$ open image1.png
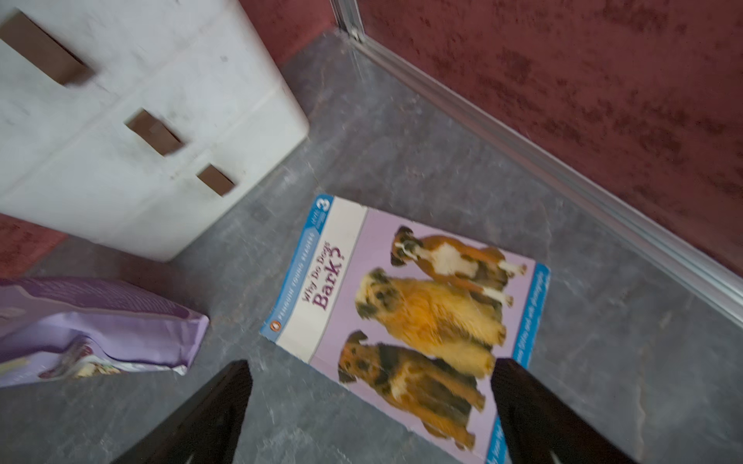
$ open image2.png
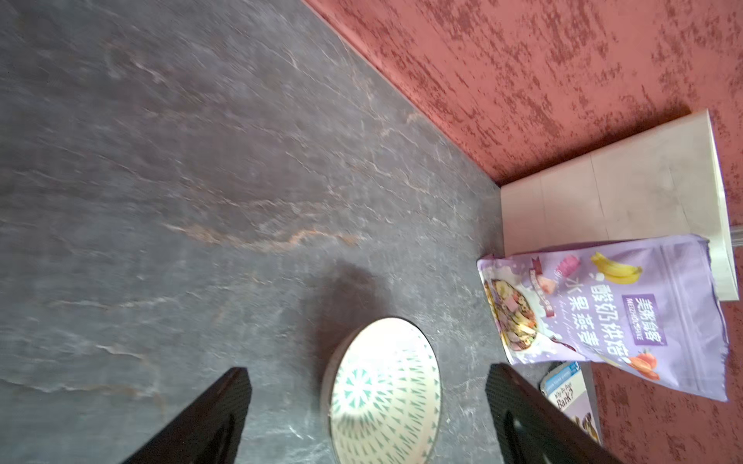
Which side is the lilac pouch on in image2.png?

right

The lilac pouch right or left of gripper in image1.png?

left

